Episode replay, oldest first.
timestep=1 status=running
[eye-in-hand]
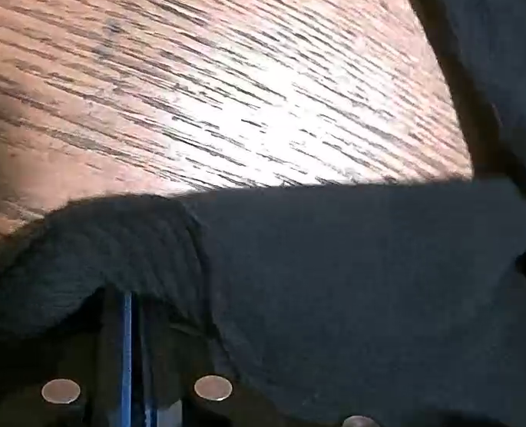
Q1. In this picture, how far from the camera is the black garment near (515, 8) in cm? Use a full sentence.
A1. The black garment near (515, 8) appears at a camera distance of 15.2 cm.

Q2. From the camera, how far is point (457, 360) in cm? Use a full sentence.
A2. Relative to the camera, point (457, 360) sits at a depth of 15.8 cm.

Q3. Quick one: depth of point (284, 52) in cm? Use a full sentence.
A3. The z-distance from the camera to point (284, 52) is 14.0 cm.

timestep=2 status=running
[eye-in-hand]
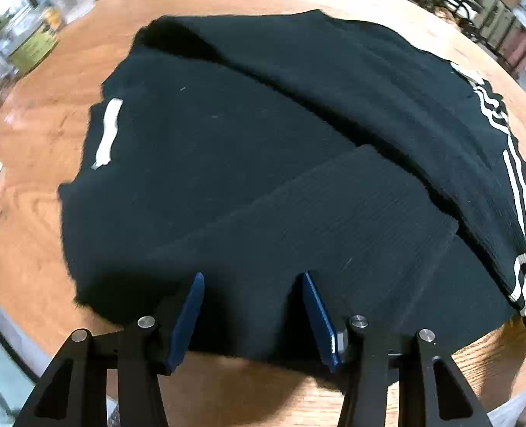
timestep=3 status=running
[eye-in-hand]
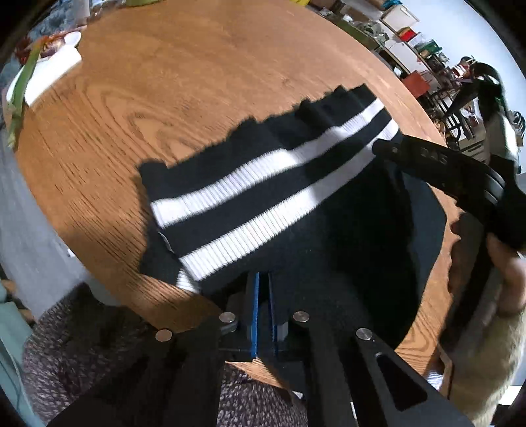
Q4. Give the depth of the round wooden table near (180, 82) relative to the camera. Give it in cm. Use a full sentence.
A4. The z-distance from the camera to the round wooden table near (180, 82) is 13.1 cm.

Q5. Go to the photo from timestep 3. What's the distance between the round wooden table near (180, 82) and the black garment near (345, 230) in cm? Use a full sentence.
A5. As the crow flies, the round wooden table near (180, 82) to the black garment near (345, 230) is 18.3 cm.

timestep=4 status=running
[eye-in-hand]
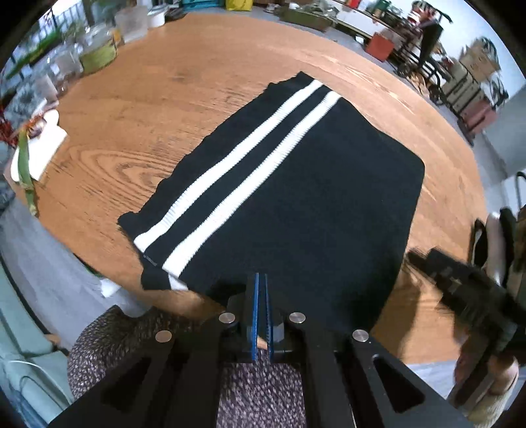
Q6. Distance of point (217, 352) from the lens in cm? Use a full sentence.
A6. In camera coordinates, point (217, 352) has a depth of 5.5 cm.

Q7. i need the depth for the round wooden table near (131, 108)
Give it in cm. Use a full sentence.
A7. The camera is separated from the round wooden table near (131, 108) by 20.9 cm.

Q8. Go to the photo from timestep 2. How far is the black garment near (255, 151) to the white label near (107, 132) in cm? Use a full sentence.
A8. The straight-line distance between the black garment near (255, 151) and the white label near (107, 132) is 10.6 cm.

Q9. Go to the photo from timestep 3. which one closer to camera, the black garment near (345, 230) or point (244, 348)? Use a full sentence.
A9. Between the black garment near (345, 230) and point (244, 348), the lens is nearest to point (244, 348).

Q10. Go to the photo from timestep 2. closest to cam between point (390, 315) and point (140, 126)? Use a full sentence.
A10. When point (390, 315) and point (140, 126) are compared by distance to the camera, the closer is point (390, 315).

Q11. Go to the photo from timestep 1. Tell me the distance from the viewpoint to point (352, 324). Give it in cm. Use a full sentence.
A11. Point (352, 324) appears at a camera distance of 14.4 cm.

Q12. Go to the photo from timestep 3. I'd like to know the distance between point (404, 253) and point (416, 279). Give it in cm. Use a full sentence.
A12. The real-world distance between point (404, 253) and point (416, 279) is approximately 3.7 cm.

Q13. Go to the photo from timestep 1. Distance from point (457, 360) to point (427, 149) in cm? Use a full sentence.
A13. Between point (427, 149) and point (457, 360), the distance is 7.6 cm.

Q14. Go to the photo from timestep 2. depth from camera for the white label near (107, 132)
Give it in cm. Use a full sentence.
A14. From where the picture was taken, the white label near (107, 132) is about 13.1 cm away.

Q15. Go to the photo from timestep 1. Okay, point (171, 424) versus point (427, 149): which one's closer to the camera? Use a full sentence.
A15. Weighing point (171, 424) against point (427, 149) for camera distance, the nearer is point (171, 424).

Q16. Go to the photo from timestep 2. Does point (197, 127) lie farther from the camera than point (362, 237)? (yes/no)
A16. yes

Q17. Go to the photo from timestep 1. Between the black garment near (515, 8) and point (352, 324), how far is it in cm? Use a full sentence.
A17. Point (352, 324) and the black garment near (515, 8) sit about 13.2 cm from each other.

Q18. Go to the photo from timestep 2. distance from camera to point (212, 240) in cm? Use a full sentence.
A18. The picture puts point (212, 240) at a depth of 11.2 cm.

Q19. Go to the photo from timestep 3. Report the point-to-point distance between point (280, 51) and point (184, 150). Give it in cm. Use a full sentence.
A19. Measured point to point, point (280, 51) and point (184, 150) are 18.1 cm apart.

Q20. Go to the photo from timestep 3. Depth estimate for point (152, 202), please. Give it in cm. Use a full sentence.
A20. The scene depth at point (152, 202) is 10.8 cm.

